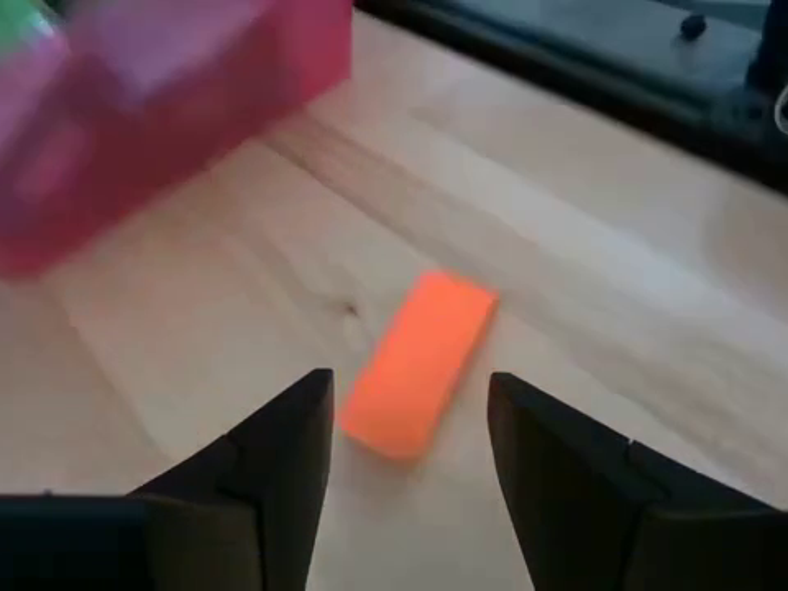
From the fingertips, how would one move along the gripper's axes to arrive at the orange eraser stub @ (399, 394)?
Left 0.0 cm; down 1.1 cm; forward 1.9 cm
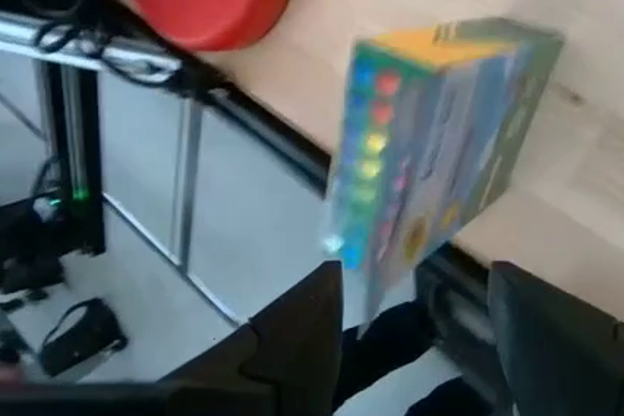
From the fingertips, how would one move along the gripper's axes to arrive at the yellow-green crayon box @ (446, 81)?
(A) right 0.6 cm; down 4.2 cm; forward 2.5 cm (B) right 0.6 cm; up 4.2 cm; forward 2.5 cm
(B) right 0.6 cm; up 4.2 cm; forward 2.5 cm
